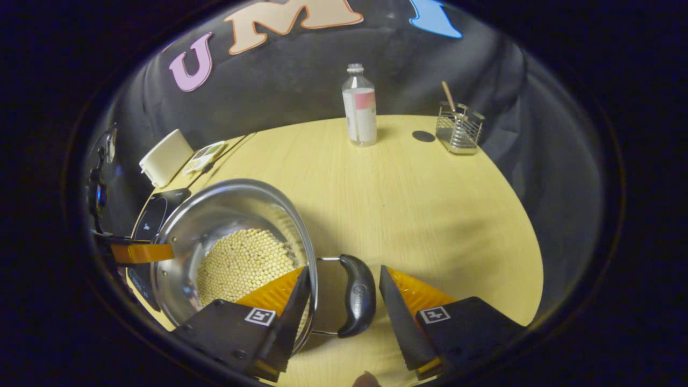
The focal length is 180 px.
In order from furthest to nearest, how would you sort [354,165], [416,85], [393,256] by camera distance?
[416,85] → [354,165] → [393,256]

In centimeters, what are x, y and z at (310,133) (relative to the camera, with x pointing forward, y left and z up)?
(41.2, 8.8, 18.8)

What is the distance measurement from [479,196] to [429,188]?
9.0 cm

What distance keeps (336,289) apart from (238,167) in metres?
0.376

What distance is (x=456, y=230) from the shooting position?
0.624 ft

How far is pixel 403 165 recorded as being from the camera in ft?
0.934

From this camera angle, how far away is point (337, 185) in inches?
10.79

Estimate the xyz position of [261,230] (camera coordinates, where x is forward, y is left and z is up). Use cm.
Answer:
(22.6, 12.0, -5.4)

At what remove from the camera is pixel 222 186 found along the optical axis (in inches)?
7.54

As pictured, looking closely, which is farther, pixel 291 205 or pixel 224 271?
pixel 224 271

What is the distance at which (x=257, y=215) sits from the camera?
8.50 inches

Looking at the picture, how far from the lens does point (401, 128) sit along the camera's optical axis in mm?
375

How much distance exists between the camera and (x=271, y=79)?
0.339 m

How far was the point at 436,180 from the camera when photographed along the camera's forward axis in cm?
25.1

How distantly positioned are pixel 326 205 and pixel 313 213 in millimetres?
23

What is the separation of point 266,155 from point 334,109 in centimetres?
23.7

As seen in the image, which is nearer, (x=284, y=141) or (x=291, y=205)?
(x=291, y=205)

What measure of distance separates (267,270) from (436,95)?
585mm

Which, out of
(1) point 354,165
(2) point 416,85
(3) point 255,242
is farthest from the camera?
(2) point 416,85

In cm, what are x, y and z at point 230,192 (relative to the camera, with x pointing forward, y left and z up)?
(19.2, 15.0, 0.7)

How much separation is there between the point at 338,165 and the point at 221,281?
29.8 cm

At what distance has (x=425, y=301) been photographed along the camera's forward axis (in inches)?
3.14

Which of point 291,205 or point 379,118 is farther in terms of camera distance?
point 379,118
